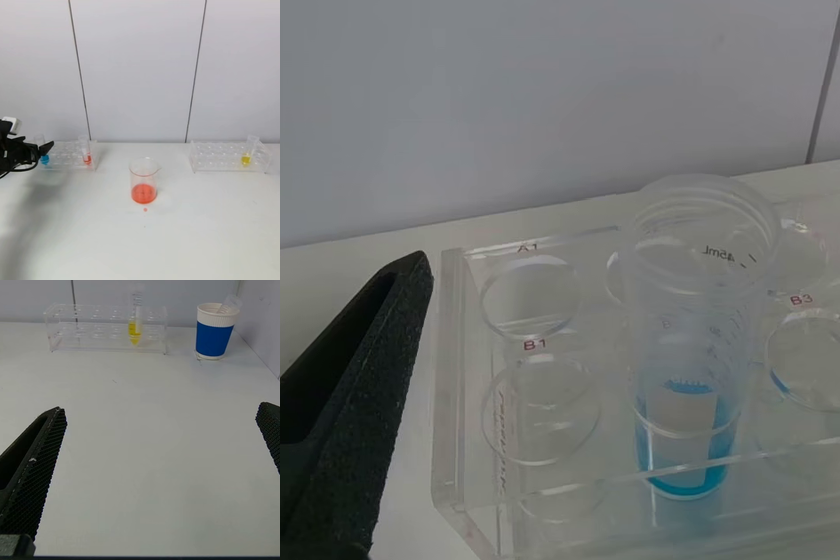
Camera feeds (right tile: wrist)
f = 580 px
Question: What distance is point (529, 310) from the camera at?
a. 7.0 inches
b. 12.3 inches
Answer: a

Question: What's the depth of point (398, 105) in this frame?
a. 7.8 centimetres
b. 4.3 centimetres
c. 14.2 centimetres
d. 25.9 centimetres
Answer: d

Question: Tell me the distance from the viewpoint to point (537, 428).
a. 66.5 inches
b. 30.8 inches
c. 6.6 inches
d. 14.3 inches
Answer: c

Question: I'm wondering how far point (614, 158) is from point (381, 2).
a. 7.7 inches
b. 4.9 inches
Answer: b

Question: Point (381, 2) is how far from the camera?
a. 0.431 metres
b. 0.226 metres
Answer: b

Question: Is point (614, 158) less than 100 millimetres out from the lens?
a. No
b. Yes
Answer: a

